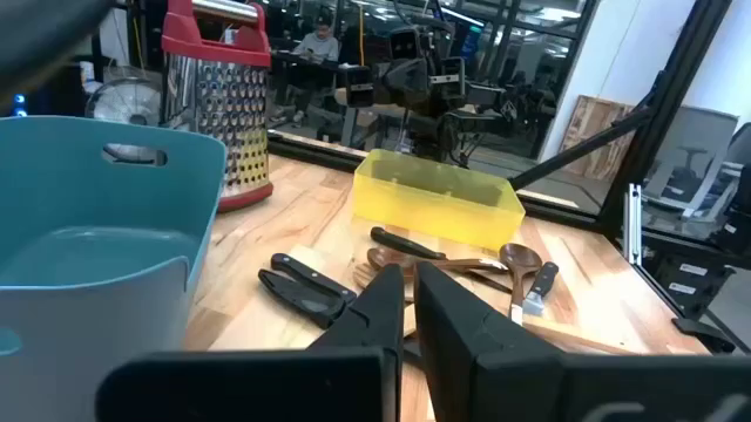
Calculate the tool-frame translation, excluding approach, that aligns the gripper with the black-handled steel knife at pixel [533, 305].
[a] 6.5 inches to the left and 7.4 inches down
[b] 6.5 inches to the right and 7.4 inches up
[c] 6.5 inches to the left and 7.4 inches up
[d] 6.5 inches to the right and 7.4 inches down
[d]
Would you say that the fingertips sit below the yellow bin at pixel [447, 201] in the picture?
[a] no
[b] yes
[b]
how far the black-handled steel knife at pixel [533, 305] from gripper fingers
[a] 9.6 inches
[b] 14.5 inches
[b]
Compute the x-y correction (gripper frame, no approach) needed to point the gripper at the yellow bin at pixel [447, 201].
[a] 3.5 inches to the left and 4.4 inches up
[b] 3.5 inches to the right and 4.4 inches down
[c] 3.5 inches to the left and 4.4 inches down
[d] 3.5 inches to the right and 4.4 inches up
[b]
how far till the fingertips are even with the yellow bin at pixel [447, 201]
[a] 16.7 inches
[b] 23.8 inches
[a]
